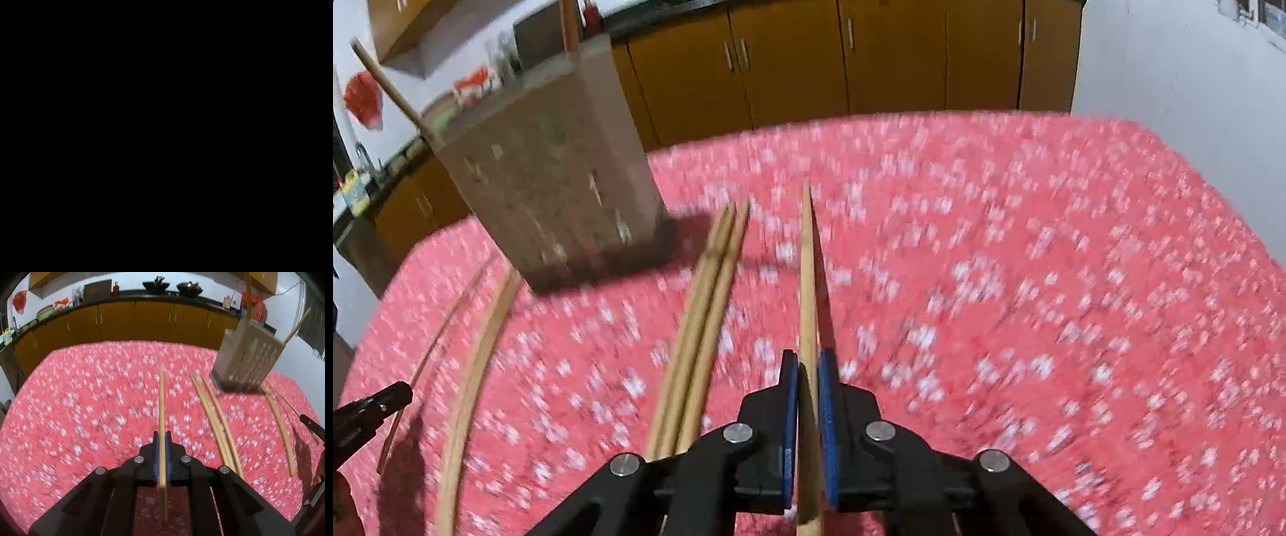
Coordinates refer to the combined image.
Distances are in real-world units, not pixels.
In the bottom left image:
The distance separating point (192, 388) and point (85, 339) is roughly 56.5 inches.
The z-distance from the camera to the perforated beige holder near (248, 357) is 6.5 inches.
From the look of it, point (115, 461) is 4.9 inches from the camera.
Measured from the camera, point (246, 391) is 9.1 inches away.
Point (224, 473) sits 2.5 inches from the camera.
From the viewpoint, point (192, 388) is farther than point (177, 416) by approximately 1.7 inches.
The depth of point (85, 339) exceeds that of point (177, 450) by 38.5 inches.
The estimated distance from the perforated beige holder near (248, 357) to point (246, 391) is 3.7 inches.
